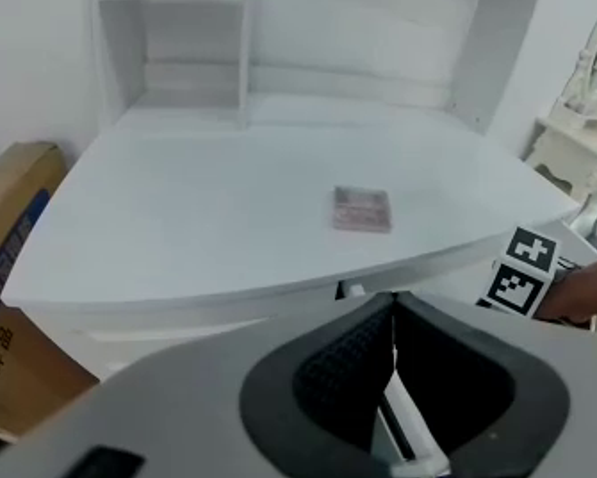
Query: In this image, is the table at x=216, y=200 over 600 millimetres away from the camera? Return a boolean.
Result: false
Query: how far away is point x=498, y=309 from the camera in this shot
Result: Around 262 millimetres.
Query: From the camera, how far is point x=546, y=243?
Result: 227 millimetres, roughly.
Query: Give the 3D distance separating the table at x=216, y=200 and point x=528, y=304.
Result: 408 millimetres
